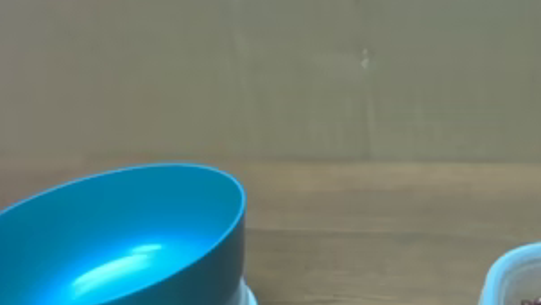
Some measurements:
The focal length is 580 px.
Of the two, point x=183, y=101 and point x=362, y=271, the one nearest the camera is point x=362, y=271.
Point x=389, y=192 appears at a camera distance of 57 cm.
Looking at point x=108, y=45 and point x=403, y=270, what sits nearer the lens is point x=403, y=270.
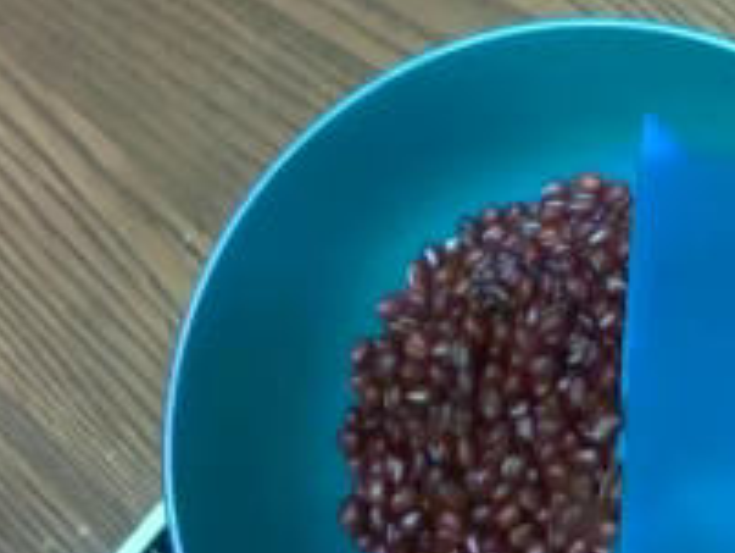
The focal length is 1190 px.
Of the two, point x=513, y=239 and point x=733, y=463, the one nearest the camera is point x=733, y=463.
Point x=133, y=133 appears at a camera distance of 38 cm.
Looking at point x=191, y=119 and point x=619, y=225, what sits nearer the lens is point x=619, y=225.
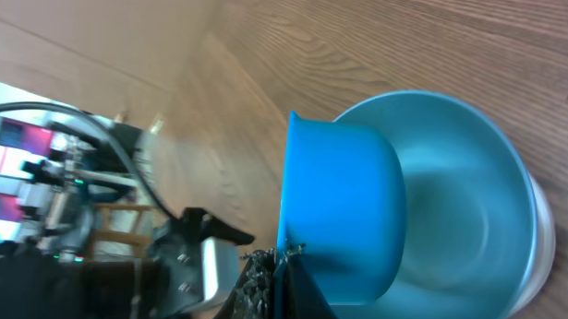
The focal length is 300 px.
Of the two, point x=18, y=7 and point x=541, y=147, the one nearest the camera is point x=541, y=147.
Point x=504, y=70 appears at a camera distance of 25 cm.
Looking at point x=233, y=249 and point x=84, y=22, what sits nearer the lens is point x=233, y=249.
